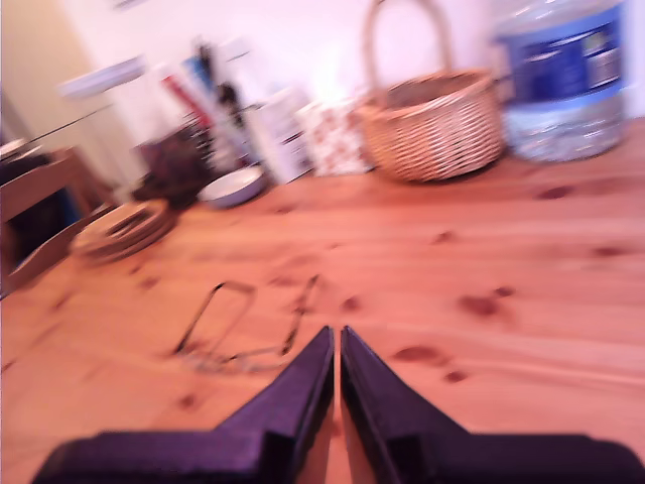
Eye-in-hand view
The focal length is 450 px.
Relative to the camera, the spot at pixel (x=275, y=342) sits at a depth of 474 millimetres.
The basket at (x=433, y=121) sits 622 millimetres from the camera.
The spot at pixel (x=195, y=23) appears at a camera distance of 921 millimetres.
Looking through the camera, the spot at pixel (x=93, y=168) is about 1023 millimetres away.
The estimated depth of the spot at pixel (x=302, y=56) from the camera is 843 millimetres.
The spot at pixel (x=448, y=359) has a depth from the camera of 382 millimetres.
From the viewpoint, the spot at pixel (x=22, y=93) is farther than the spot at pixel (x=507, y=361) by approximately 1016 millimetres.
